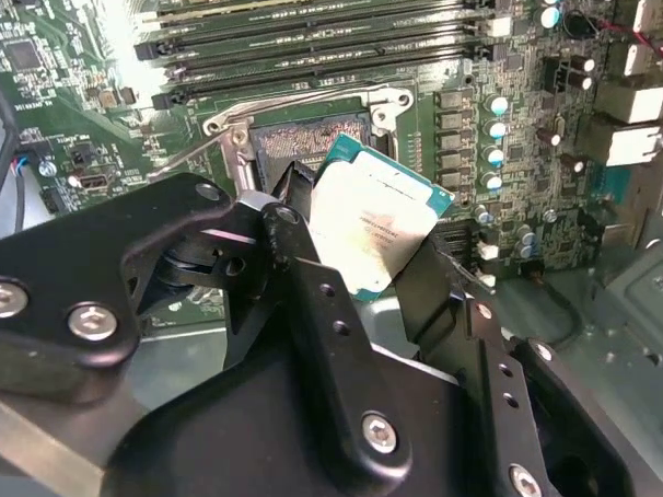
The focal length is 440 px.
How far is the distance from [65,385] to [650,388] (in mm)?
224

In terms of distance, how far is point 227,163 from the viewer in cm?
21.9

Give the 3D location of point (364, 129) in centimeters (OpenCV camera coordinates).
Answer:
(1.7, -5.9, 21.4)

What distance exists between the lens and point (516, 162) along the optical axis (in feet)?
0.760

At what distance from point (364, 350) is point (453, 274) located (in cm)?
6.9

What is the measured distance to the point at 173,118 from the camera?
0.210 metres

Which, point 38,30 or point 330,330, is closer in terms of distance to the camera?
point 330,330

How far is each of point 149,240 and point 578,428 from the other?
10.2 cm

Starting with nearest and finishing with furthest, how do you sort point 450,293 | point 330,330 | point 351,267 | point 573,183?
1. point 330,330
2. point 450,293
3. point 351,267
4. point 573,183

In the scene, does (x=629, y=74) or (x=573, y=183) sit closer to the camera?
(x=629, y=74)

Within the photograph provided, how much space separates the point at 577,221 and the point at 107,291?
0.259 m

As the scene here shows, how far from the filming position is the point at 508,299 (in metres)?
0.259

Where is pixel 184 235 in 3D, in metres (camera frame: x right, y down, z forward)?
(-0.032, -0.003, 0.096)

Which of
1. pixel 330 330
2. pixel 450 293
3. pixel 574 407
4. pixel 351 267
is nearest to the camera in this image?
pixel 330 330

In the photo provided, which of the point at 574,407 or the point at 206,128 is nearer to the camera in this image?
the point at 574,407

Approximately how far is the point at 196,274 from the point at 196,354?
170 mm

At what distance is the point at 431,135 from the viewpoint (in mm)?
221

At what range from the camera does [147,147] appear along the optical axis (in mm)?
216

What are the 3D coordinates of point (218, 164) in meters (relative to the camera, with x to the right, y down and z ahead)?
(-0.058, -0.043, 0.223)

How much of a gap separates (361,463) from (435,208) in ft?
0.338

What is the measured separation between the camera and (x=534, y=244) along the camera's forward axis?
260 millimetres

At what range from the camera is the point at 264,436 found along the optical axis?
2.50 inches

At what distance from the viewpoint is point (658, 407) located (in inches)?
7.20
